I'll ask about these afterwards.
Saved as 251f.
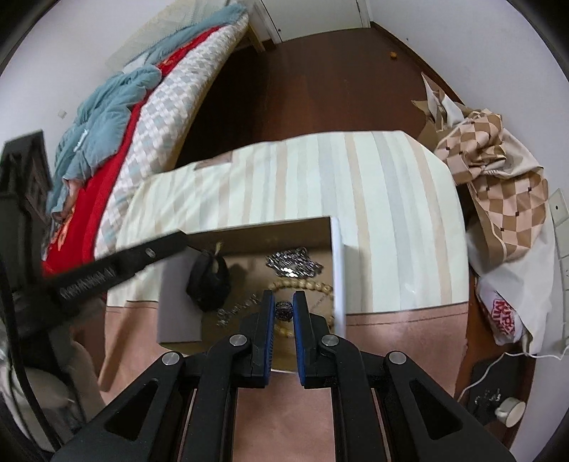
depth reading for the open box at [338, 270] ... 149 mm.
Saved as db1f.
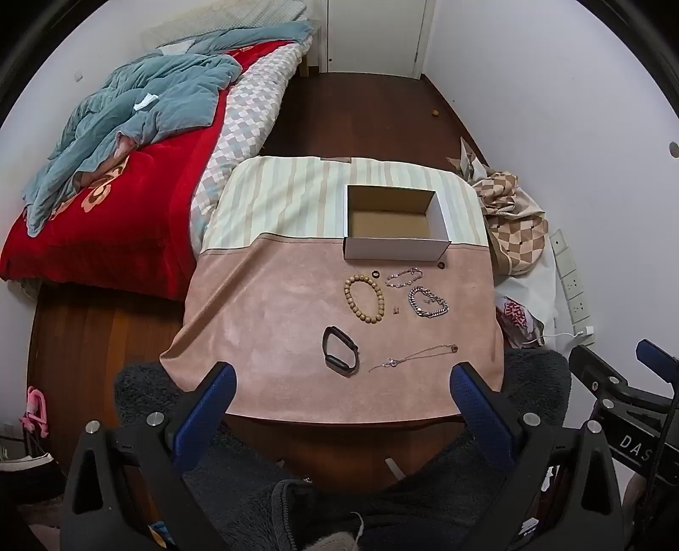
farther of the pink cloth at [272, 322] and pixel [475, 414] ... The pink cloth at [272, 322].
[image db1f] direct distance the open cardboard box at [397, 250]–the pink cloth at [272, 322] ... 241 mm.
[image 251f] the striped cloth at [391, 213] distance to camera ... 214 mm.
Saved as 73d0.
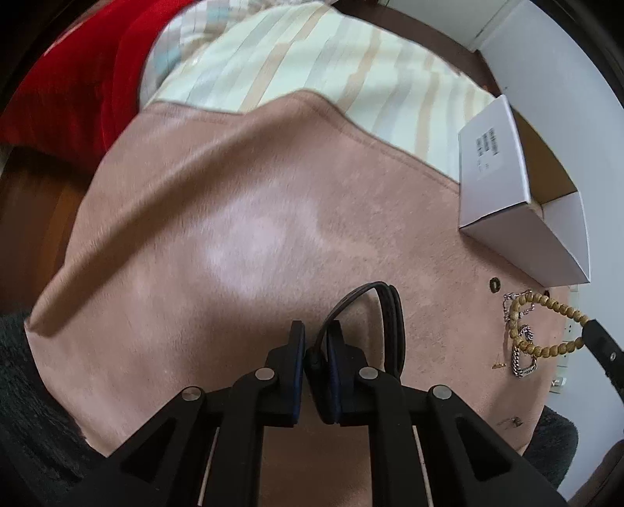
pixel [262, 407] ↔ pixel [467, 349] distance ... 172 mm.
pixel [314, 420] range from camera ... 131 mm.
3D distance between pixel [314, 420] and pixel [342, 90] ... 232 mm.
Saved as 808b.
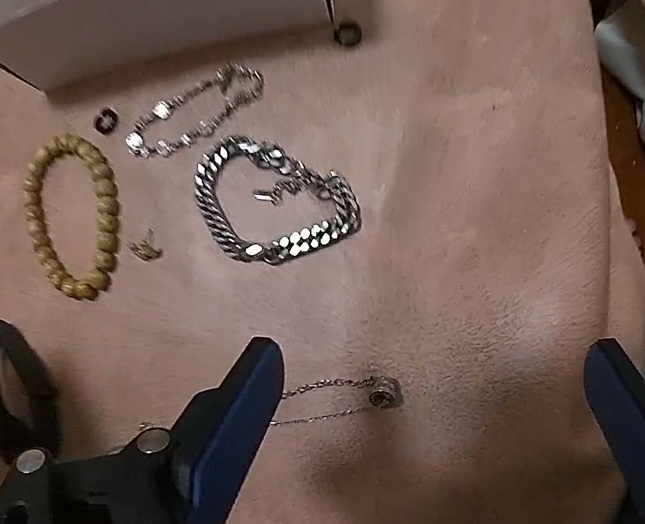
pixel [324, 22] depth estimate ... 201 mm.
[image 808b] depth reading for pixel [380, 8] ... 199 mm.
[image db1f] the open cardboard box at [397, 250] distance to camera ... 433 mm.
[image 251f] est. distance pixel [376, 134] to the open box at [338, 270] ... 212 mm.
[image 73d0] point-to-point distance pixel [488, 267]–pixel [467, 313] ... 50 mm.
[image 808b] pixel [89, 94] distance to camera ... 224 mm.
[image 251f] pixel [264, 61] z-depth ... 1313 mm.
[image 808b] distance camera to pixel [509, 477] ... 168 mm.
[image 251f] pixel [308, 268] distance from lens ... 225 mm.
